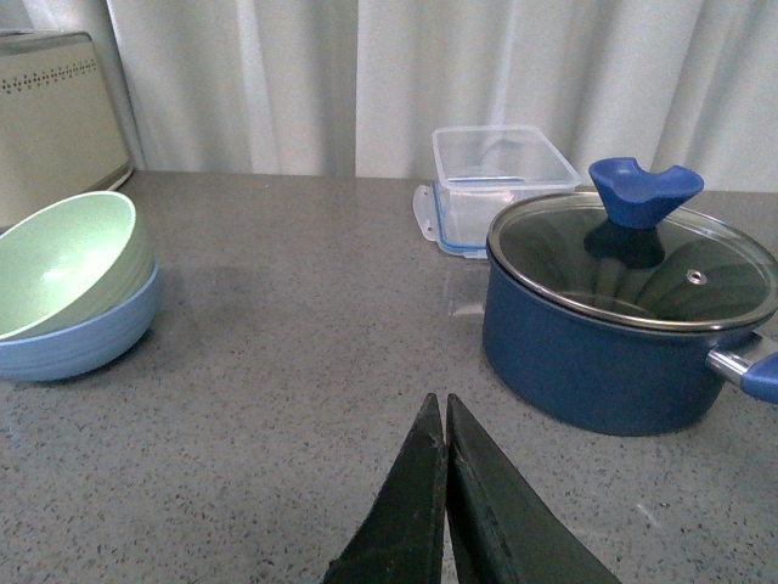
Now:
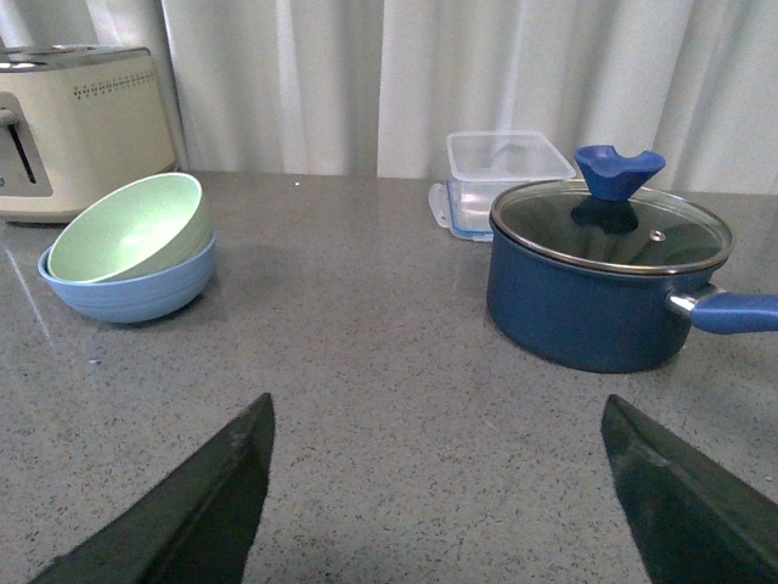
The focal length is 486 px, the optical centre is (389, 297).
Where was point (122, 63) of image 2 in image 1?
[54, 52]
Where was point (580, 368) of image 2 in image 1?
[597, 430]
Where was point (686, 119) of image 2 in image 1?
[694, 111]
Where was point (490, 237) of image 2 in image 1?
[484, 255]
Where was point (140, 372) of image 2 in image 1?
[61, 449]
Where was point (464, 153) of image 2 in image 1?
[452, 150]
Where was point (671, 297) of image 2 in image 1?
[712, 354]
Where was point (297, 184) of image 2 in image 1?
[266, 187]
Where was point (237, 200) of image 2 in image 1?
[198, 207]
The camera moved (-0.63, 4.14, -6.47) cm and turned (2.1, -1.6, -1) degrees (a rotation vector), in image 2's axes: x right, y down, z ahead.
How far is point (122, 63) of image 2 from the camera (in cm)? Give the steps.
Same point in image 1: (54, 52)
Lens distortion: small
Without the rotation = (54, 52) rotated by (-2.1, 1.6, 1) degrees = (83, 73)
Parallax in x = 83 − 122 = -39 px
Pixels from centre = 83 − 389 = -306 px
Depth = (focal length × move right − pixels from centre × move ahead) ÷ parallax = (486 × (-0.63) − (-306) × (-6.47)) ÷ (-39) = (-306.18 − 1979.82) ÷ (-39) = -2286 ÷ (-39) = 58.6 cm
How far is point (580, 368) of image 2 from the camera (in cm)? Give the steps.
Same point in image 1: (597, 430)
Lens distortion: small
Without the rotation = (597, 430) rotated by (-2.1, 1.6, 1) degrees = (613, 455)
Parallax in y = 455 − 368 = 87 px
Pixels from centre = 455 − 297 = 158 px
Depth = (focal length × move down − pixels from centre × move ahead) ÷ parallax = (486 × 4.14 − 158 × (-6.47)) ÷ 87 = (2012.04 − (-1022.26)) ÷ 87 = 3034.3 ÷ 87 = 34.9 cm
